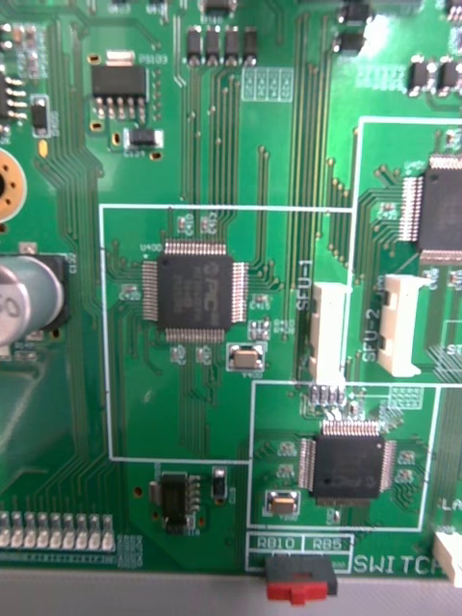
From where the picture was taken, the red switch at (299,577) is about fifty-four millimetres away.
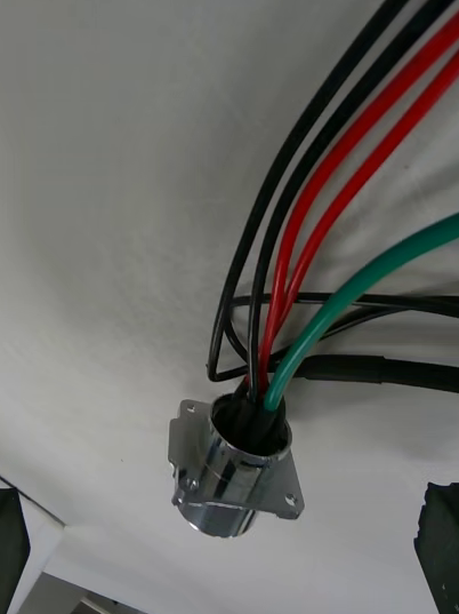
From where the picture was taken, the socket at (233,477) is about one hundred five millimetres away.
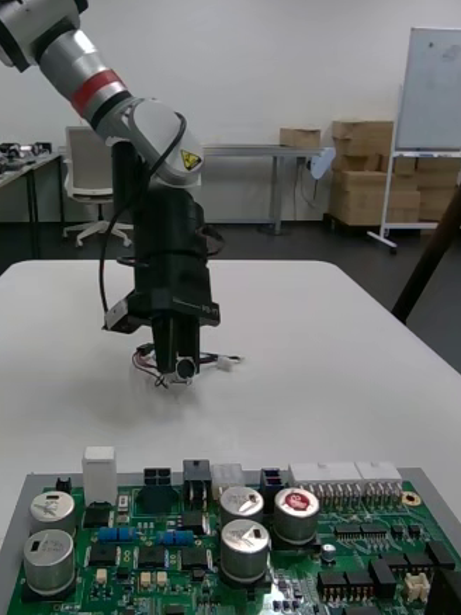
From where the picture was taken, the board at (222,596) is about one hundred ninety-six millimetres away.
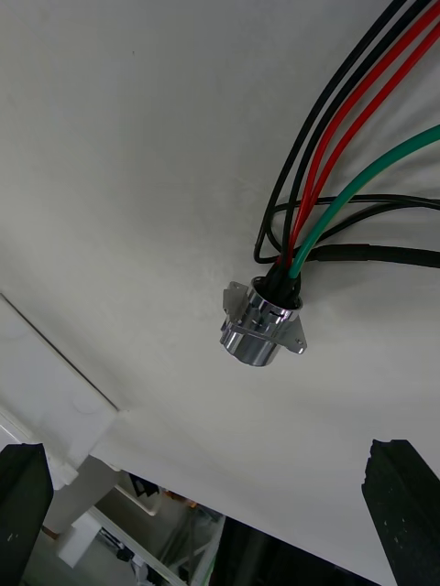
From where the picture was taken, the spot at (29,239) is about two hundred sixty-nine millimetres away.
